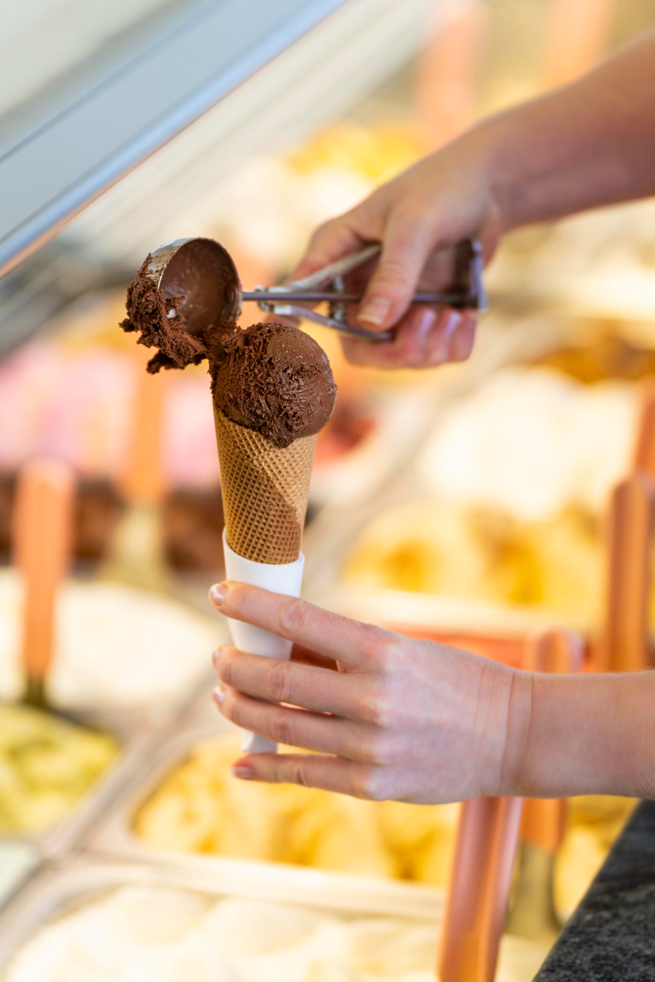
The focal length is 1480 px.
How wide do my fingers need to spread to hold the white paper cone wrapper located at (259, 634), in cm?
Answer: Roughly 3.7 centimetres
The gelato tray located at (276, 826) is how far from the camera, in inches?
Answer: Roughly 42.2 inches
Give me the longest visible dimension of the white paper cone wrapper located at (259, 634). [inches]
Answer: Roughly 3.8 inches
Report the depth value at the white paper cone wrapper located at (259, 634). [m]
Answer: Roughly 0.760 metres
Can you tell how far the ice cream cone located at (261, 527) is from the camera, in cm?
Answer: Roughly 74.3 centimetres
